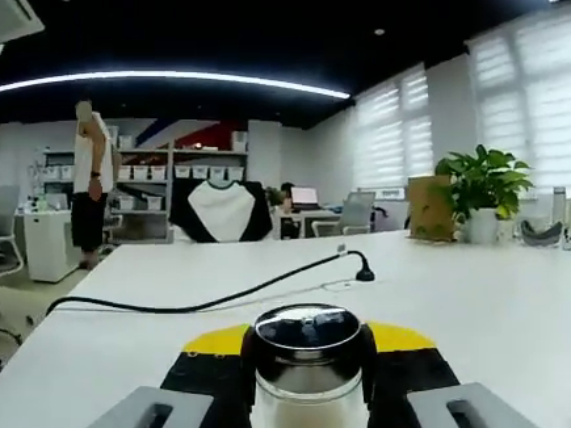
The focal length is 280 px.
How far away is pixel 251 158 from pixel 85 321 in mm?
4985

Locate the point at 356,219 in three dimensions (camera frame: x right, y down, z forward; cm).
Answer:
(72.3, 6.2, 277.0)

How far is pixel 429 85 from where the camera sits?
267.8 cm

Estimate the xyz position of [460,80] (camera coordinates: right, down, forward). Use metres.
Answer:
(1.838, -1.426, 2.271)

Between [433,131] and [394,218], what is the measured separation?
1.262m

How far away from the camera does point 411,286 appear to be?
0.441 metres

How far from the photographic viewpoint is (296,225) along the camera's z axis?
121.77 inches

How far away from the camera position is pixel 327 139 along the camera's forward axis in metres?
5.023

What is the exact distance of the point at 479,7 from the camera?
1600 millimetres

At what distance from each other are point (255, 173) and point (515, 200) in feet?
15.097

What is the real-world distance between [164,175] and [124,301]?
4.614m

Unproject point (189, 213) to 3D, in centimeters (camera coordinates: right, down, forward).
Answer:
(-40.0, -0.1, 110.7)

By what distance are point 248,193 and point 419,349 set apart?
124.0 centimetres

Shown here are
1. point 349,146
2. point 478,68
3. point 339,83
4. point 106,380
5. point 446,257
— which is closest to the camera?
point 106,380

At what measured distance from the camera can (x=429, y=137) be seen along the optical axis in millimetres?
2830

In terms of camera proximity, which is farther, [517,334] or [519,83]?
[519,83]

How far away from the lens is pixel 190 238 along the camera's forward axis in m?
1.080

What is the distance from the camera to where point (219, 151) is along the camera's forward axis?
4798mm

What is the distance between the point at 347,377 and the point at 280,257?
65.2 cm

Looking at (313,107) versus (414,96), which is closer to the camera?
(414,96)

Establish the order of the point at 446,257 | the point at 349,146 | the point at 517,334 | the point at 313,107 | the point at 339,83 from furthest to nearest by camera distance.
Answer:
the point at 313,107 → the point at 349,146 → the point at 339,83 → the point at 446,257 → the point at 517,334

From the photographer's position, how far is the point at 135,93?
12.900ft

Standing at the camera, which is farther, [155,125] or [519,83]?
[155,125]
